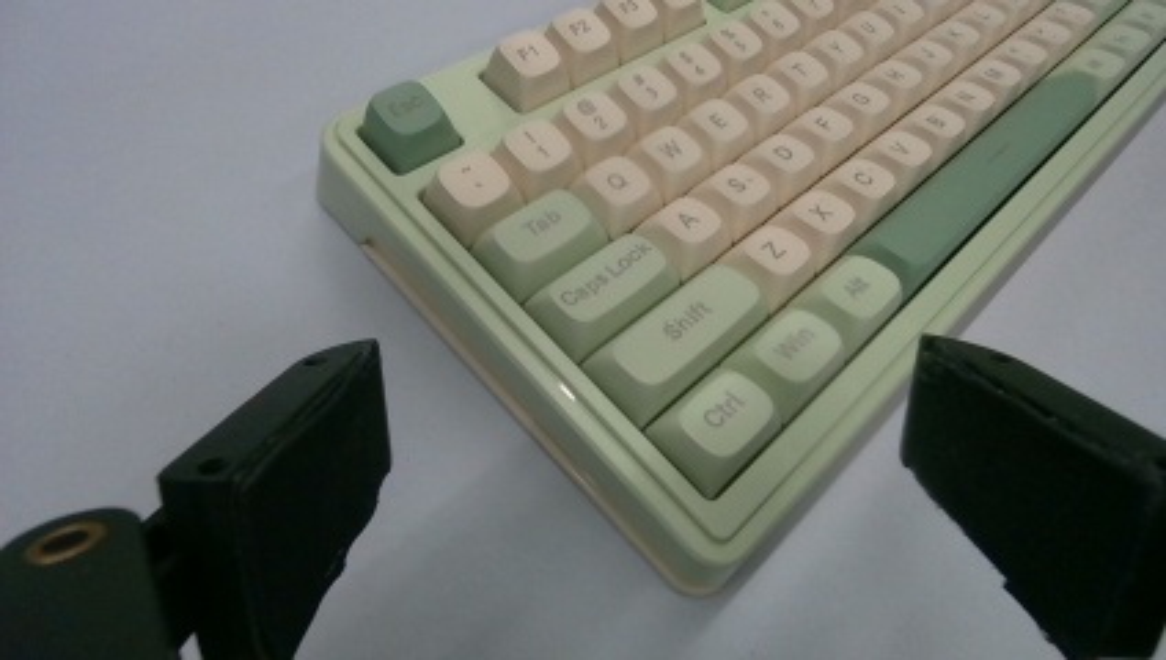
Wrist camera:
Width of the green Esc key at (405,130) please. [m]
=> I'd say 0.019 meters.
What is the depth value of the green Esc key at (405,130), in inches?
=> I'd estimate 5.5 inches.
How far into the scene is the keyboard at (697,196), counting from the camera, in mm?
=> Around 148 millimeters.
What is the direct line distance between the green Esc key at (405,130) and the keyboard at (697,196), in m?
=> Just about 0.072 meters.
